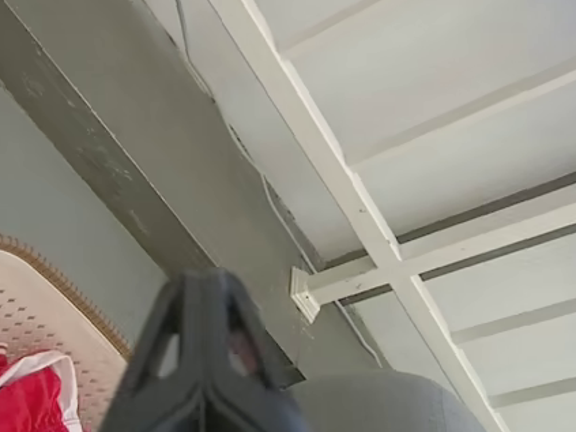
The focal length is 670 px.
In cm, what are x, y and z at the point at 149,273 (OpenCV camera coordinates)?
(-18.9, 7.6, 88.2)

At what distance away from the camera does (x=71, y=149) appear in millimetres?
801

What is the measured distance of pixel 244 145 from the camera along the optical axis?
1.18m

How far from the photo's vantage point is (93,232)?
0.81 metres

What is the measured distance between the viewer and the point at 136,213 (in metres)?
0.86

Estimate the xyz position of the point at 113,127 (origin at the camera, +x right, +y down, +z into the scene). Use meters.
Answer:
(-0.215, -0.111, 0.802)

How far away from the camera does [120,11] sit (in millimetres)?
945

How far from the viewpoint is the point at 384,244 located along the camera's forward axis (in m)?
1.05

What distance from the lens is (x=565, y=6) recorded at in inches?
36.78

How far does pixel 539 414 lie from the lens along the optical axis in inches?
51.42

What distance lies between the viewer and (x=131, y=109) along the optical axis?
86.6cm
